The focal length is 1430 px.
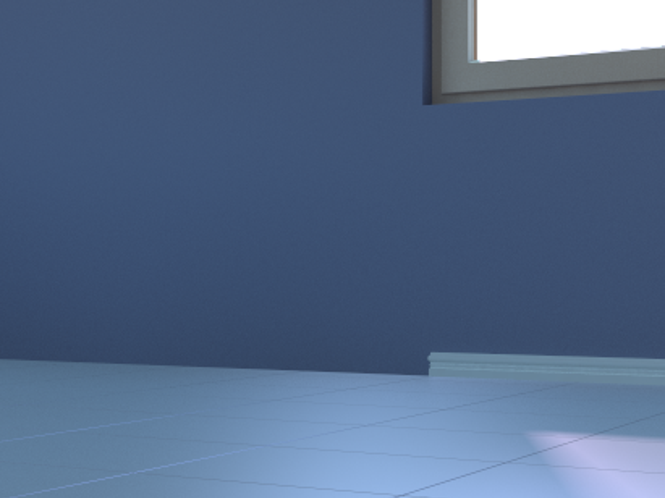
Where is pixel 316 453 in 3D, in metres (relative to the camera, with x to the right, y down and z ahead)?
(-0.02, 0.30, 2.12)

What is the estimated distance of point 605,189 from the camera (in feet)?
11.7

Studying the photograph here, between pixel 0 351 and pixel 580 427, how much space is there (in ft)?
7.98

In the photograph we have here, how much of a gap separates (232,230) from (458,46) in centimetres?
83

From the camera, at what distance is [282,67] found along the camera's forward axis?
4.00 m

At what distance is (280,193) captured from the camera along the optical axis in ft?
13.1

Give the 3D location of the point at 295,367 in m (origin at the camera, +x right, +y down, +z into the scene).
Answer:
(-0.10, 0.33, 3.97)

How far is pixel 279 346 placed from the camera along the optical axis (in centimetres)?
399

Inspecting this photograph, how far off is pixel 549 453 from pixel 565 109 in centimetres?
165

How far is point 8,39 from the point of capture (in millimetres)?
4452

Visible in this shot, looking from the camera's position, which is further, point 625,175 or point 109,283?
point 109,283

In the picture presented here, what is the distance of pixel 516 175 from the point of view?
12.1 feet

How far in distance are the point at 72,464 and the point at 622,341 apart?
1910 millimetres

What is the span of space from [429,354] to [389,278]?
0.76 feet

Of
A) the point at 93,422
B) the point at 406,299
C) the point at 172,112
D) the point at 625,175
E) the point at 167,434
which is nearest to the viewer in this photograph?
the point at 167,434

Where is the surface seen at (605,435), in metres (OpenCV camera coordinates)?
(0.45, 0.31, 2.38)

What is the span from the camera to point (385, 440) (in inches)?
90.1

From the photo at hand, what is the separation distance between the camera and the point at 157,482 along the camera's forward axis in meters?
1.81

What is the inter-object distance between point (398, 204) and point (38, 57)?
4.31 feet

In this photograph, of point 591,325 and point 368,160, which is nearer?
point 591,325

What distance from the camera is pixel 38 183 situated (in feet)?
14.4

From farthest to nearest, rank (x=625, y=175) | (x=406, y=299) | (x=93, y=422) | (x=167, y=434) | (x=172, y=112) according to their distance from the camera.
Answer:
(x=172, y=112)
(x=406, y=299)
(x=625, y=175)
(x=93, y=422)
(x=167, y=434)
